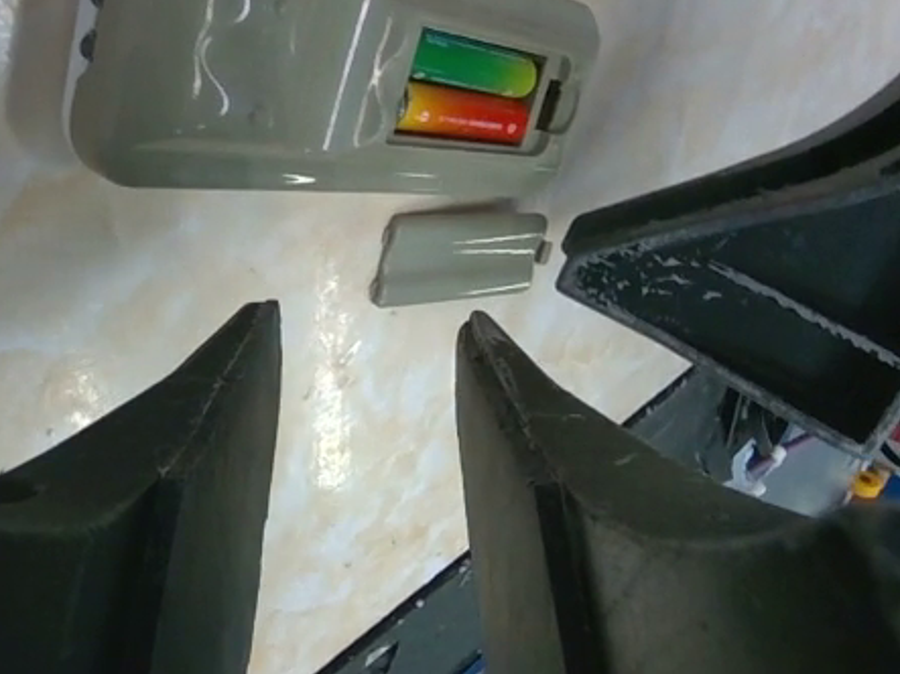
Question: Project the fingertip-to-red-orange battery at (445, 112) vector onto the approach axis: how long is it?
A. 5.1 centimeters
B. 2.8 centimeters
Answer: A

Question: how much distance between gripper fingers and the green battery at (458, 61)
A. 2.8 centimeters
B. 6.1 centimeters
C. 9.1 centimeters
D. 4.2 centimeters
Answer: B

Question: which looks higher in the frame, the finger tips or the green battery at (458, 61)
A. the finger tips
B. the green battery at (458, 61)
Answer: B

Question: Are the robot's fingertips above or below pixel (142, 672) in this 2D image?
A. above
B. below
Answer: A

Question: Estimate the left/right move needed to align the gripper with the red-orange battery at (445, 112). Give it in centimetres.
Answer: 1.7 centimeters right

